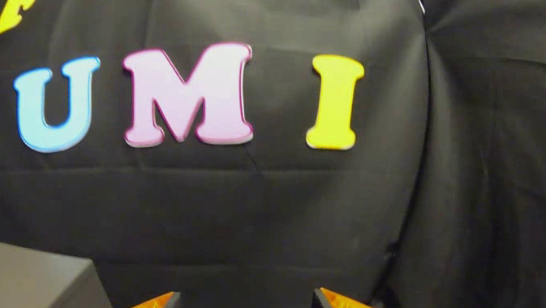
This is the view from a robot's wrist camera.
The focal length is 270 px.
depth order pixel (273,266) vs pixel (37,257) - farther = pixel (273,266)
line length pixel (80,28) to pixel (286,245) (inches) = 39.8
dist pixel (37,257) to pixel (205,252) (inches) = 21.4
